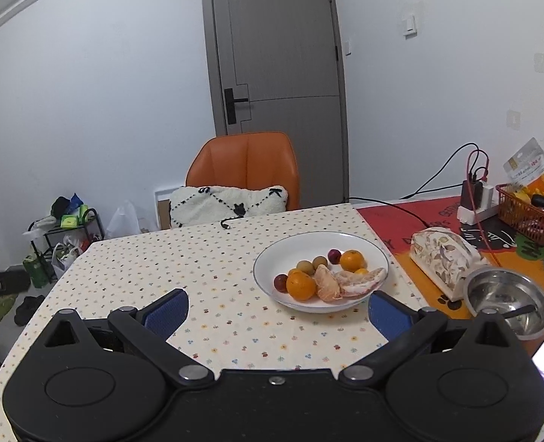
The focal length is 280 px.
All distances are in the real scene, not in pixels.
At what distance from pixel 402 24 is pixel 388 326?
1351 millimetres

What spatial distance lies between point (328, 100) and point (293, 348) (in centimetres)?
181.1

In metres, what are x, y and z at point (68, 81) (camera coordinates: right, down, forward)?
(-1.483, -1.014, 1.456)

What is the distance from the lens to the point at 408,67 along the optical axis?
1.008m

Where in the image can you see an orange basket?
(529, 212)

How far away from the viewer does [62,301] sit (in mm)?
439

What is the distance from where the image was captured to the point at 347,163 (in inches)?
78.45

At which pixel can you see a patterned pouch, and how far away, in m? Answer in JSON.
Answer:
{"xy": [444, 259], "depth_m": 0.372}

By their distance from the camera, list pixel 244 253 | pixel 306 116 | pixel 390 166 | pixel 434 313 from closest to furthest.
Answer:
1. pixel 434 313
2. pixel 244 253
3. pixel 390 166
4. pixel 306 116

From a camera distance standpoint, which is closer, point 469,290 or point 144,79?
point 469,290

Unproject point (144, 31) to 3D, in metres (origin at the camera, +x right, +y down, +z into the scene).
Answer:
(-0.863, -1.282, 1.433)

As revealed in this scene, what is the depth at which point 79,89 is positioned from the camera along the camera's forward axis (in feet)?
4.920

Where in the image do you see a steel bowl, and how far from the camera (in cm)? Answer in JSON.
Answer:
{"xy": [507, 299], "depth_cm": 29.1}

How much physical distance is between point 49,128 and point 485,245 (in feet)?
8.278

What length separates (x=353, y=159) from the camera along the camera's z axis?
73.93 inches

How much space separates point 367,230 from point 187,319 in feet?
1.331

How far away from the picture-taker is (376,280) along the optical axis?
0.361 metres

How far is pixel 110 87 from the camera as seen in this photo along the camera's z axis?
1.549 m

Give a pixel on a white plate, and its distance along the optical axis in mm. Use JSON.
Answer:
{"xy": [269, 261], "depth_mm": 473}

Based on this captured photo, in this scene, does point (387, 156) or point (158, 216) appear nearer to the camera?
point (387, 156)

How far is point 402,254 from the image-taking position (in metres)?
0.493
